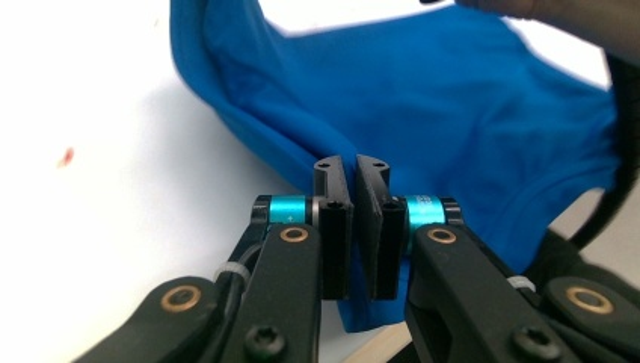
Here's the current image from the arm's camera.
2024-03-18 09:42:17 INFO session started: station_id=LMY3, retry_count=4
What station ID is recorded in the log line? LMY3
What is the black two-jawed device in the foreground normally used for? It is normally used for grasping and holding objects.
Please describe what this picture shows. The picture shows a black mechanical gripper with teal accents, its jaws close together at a piece of bright blue fabric over a white surface.
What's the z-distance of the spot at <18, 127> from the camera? 17.2 cm
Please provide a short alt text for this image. A black robotic gripper holds blue fabric above a white surface.
